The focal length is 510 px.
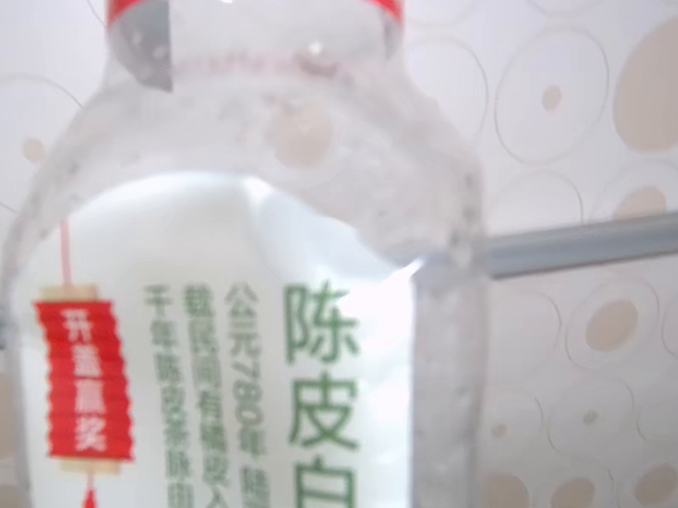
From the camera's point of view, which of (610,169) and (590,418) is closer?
(610,169)

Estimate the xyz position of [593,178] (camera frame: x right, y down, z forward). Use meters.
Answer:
(0.231, -0.060, 0.539)

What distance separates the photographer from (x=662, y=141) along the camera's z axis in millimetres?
548

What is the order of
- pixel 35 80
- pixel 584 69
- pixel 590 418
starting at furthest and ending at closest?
pixel 590 418
pixel 584 69
pixel 35 80

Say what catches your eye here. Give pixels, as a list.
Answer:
- white label [238, 427]

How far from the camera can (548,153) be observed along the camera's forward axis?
519mm

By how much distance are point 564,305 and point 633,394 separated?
0.520ft

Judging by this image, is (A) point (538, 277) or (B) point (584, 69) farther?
(A) point (538, 277)

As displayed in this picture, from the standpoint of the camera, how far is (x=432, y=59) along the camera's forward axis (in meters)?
0.47

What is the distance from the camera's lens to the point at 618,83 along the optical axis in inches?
20.45

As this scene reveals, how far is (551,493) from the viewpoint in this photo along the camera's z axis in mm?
656

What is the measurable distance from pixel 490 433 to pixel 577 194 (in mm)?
260

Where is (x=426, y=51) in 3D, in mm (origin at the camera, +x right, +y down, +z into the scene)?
(66, -152, 463)

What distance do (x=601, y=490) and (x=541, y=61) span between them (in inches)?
19.54

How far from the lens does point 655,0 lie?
0.51 meters

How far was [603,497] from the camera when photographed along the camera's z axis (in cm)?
67.9

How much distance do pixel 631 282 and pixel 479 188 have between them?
0.21 metres

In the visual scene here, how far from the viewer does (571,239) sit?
516 millimetres
